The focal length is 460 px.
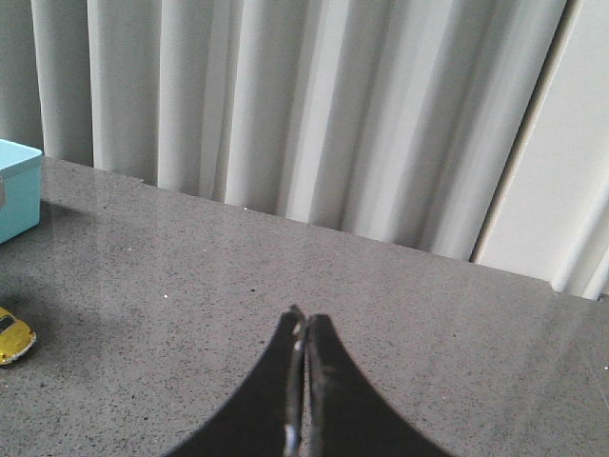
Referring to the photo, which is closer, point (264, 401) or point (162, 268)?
point (264, 401)

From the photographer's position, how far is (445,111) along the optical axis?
0.66m

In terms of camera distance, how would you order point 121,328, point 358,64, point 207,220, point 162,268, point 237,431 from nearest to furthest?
point 237,431
point 121,328
point 162,268
point 358,64
point 207,220

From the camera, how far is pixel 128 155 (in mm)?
808

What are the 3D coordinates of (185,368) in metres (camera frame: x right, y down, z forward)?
(-0.120, 0.146, 0.455)

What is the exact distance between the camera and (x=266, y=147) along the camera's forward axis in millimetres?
740

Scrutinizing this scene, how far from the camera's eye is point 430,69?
2.065 ft

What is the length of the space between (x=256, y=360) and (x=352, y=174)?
359mm

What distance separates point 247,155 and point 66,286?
32.5 cm

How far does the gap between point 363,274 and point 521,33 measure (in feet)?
1.22

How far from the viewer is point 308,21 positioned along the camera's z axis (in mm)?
655

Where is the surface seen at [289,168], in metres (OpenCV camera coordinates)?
(-0.030, -0.080, 0.752)

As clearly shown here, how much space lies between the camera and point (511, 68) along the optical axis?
61.2 centimetres

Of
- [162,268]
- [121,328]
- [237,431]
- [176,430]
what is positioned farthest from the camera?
[162,268]

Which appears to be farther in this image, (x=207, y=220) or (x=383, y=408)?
(x=207, y=220)

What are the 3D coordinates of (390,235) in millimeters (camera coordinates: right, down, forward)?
(132, 27, 746)

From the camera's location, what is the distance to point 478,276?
0.70m

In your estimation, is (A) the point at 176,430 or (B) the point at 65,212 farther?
(B) the point at 65,212

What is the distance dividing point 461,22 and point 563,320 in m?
0.41

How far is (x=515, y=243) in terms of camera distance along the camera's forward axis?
69.9 cm

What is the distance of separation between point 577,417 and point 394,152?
396 mm

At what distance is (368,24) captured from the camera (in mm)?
631

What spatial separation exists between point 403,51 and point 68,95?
55.5cm
